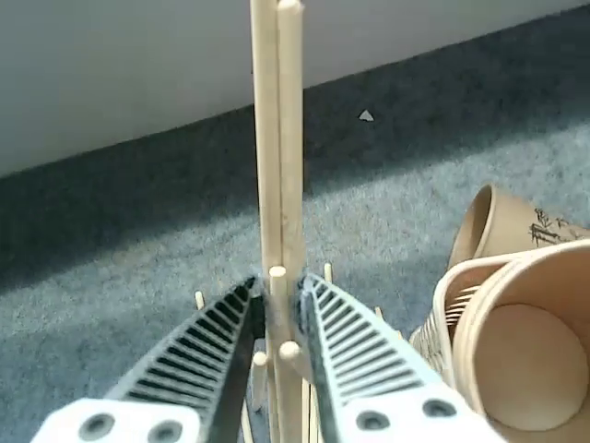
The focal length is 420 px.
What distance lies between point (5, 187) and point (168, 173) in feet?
0.563

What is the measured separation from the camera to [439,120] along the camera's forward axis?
1.125ft

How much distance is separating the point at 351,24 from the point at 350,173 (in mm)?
114

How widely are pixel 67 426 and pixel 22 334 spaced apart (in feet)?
1.124

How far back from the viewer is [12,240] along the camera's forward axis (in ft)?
1.261

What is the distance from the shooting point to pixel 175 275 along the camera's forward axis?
0.340m

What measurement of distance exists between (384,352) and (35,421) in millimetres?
338

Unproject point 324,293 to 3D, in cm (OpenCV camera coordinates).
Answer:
(0.9, 2.1, 12.1)

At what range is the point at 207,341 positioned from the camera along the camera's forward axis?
10.1 centimetres

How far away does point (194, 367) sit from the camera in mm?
92

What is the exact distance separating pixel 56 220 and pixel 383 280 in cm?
29.6

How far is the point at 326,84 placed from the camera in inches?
14.74

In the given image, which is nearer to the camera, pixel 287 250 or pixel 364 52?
pixel 287 250

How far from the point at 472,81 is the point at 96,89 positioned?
30.4 centimetres

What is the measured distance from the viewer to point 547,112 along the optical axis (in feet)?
1.077

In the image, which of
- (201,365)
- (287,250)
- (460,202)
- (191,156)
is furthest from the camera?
(191,156)

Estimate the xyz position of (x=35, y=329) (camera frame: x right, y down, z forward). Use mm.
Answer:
(-216, 90, 348)

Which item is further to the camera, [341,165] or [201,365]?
[341,165]

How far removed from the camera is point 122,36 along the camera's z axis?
28.3 centimetres

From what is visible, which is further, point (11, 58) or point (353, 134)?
point (353, 134)

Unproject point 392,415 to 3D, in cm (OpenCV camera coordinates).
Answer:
(1.7, 3.4, 7.4)

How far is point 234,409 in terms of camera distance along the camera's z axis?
3.74 inches

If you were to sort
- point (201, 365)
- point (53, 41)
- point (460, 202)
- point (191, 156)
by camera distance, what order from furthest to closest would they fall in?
point (191, 156) → point (460, 202) → point (53, 41) → point (201, 365)
